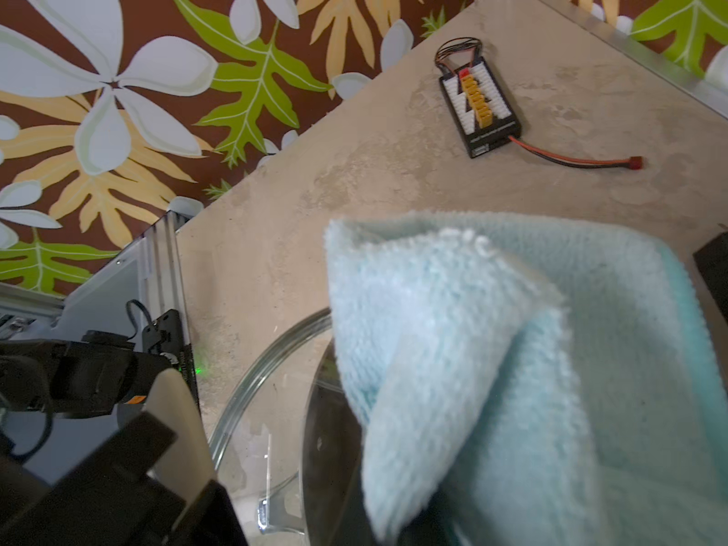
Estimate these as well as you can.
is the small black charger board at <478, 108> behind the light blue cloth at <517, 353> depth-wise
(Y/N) Y
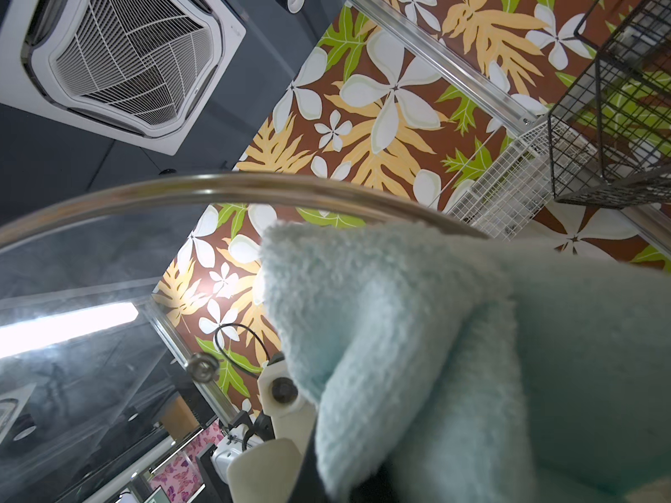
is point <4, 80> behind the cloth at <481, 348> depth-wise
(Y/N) Y
